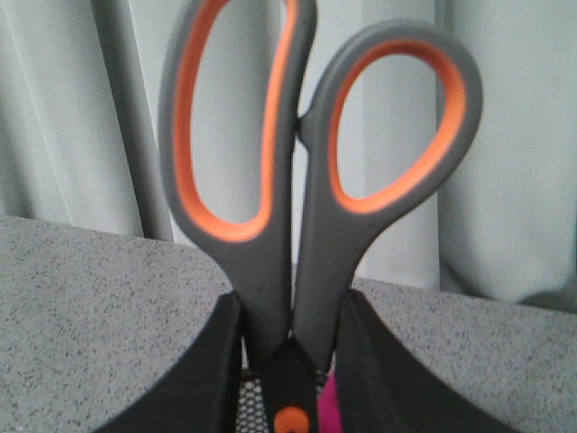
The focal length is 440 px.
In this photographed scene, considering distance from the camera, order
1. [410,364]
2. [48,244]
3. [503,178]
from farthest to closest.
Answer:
[48,244]
[503,178]
[410,364]

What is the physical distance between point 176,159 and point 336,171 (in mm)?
38

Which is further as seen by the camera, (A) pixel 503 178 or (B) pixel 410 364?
(A) pixel 503 178

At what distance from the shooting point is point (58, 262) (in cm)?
40.3

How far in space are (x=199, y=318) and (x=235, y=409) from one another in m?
0.254

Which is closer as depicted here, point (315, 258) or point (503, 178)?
point (315, 258)

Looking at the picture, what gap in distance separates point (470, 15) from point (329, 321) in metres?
0.284

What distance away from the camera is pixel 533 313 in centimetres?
33.7

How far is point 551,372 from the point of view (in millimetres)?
286

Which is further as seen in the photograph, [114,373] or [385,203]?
[114,373]

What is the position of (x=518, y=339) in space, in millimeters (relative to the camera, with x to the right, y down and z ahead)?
(159, 93, 313)

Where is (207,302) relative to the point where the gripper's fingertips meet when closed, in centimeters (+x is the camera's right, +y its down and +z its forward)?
(-6.8, 4.4, 23.4)

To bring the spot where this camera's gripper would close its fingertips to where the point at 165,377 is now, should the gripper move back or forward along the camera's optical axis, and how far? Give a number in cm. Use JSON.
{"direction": "back", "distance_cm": 4.0}

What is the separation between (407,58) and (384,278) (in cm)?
18.1

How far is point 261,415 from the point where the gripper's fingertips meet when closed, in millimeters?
66

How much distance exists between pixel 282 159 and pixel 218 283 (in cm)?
28.5

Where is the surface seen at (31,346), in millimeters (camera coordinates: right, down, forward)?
(-182, 97, 310)

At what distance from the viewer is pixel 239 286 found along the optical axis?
4.07 inches

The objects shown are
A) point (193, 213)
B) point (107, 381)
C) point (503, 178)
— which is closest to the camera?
point (193, 213)

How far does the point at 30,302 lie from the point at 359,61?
355 millimetres

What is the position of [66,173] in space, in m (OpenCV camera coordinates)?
(-0.216, -0.032, 0.425)

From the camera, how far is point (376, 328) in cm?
9.1

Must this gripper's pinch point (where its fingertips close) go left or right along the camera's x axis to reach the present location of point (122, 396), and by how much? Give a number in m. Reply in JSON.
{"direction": "left", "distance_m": 0.104}

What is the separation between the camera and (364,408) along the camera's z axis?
0.079 metres

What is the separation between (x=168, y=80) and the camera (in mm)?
106

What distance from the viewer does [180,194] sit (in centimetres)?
10.2

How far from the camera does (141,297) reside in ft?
1.177
